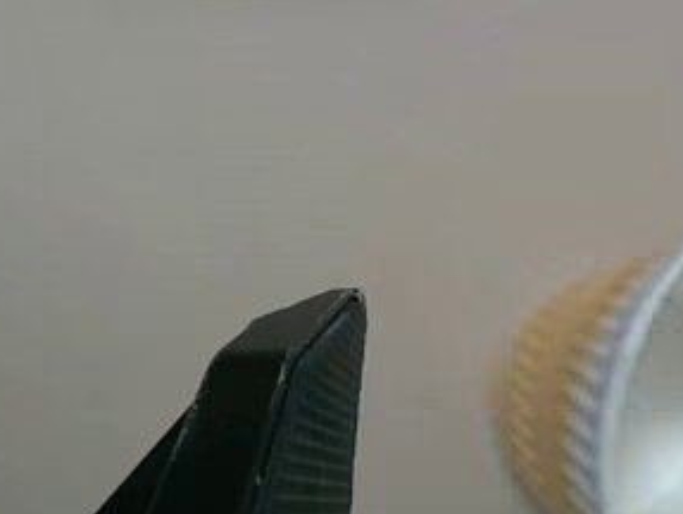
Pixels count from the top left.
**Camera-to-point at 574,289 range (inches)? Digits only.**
8.1

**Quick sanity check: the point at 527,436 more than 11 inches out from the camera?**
No.

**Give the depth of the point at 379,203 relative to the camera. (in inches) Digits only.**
8.2

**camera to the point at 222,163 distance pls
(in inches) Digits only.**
8.0

